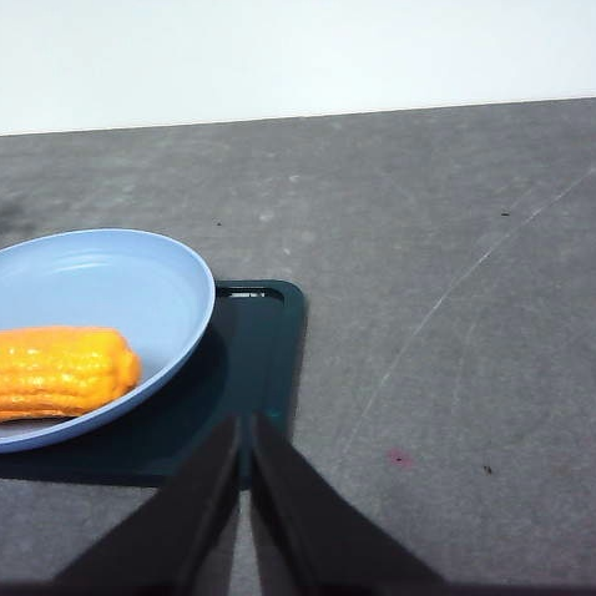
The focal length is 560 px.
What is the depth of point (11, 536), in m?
0.244
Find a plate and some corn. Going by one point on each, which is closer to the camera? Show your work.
Plate: at (139, 283), depth ≈ 39.0 cm
Corn: at (50, 370), depth ≈ 26.4 cm
Depths: 26.4 < 39.0
Closer to the camera: corn
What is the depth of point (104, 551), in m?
0.071
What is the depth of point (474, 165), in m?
0.528
